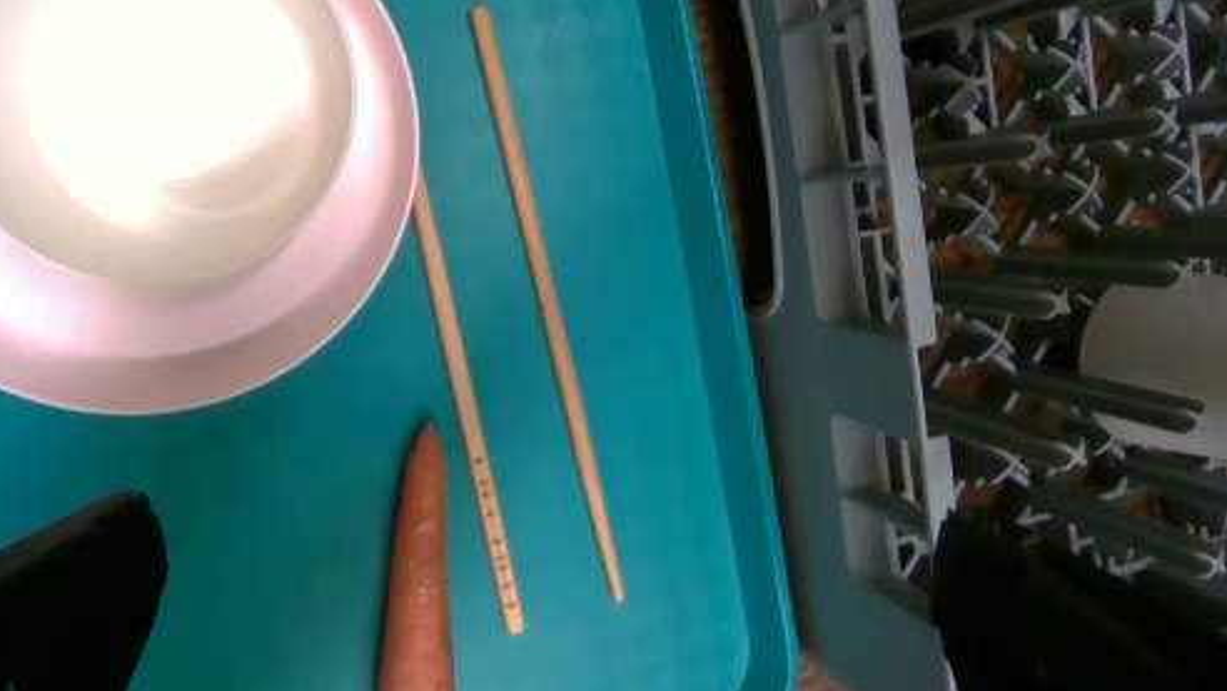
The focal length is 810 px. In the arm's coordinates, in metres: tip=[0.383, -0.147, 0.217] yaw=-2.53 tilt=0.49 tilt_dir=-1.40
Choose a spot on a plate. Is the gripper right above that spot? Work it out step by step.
Plate: pixel (96, 345)
Where the gripper would land: (419, 328)
Gap right in the picture: about -0.111 m
Gap up in the picture: about -0.005 m
Picture right, in the arm's axes = (cos(yaw), sin(yaw)) = (cos(-2.53), sin(-2.53)) = (-0.819, -0.574)
Picture up, in the arm's axes = (-sin(yaw), cos(yaw)) = (0.574, -0.819)
Move = gap right * picture right + gap up * picture up = -0.111 * (-0.819, -0.574) + (-0.005) * (0.574, -0.819) = (0.088, 0.068) m
Target = tip + move = (0.383, -0.147) + (0.088, 0.068) = (0.471, -0.079) m
Length of the move = sqrt(0.088^2 + 0.068^2) = 0.111 m
Lined up (within 0.02 m)? 0.111 >= 0.02, so no
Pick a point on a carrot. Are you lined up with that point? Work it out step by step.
Carrot: pixel (417, 649)
Where the gripper would land: (419, 328)
Gap right in the picture: about 0.000 m
Gap up in the picture: about -0.113 m
Picture right, in the arm's axes = (cos(yaw), sin(yaw)) = (cos(-2.53), sin(-2.53)) = (-0.819, -0.574)
Picture up, in the arm's axes = (-sin(yaw), cos(yaw)) = (0.574, -0.819)
Move = gap right * picture right + gap up * picture up = 0.000 * (-0.819, -0.574) + (-0.113) * (0.574, -0.819) = (-0.065, 0.093) m
Target = tip + move = (0.383, -0.147) + (-0.065, 0.093) = (0.318, -0.054) m
Length of the move = sqrt((-0.065)^2 + 0.093^2) = 0.113 m
Lined up (within 0.02 m)? 0.113 >= 0.02, so no
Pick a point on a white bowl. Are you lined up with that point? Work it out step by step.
White bowl: pixel (140, 68)
Where the gripper would land: (419, 328)
Gap right in the picture: about -0.098 m
Gap up in the picture: about 0.092 m
Picture right, in the arm's axes = (cos(yaw), sin(yaw)) = (cos(-2.53), sin(-2.53)) = (-0.819, -0.574)
Picture up, in the arm's axes = (-sin(yaw), cos(yaw)) = (0.574, -0.819)
Move = gap right * picture right + gap up * picture up = -0.098 * (-0.819, -0.574) + 0.092 * (0.574, -0.819) = (0.133, -0.019) m
Target = tip + move = (0.383, -0.147) + (0.133, -0.019) = (0.516, -0.166) m
Length of the move = sqrt(0.133^2 + (-0.019)^2) = 0.134 m
Lined up (within 0.02 m)? 0.134 >= 0.02, so no
